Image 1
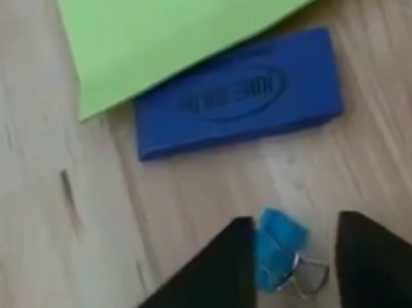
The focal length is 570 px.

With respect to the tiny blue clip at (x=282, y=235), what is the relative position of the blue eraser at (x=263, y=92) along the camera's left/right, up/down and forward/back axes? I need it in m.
left: 0.004, up: 0.030, forward: 0.004
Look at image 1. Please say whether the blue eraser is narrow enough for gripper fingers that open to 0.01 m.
no
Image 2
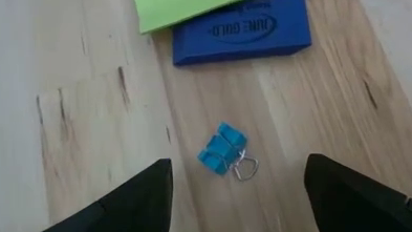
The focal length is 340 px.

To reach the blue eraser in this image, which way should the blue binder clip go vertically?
up
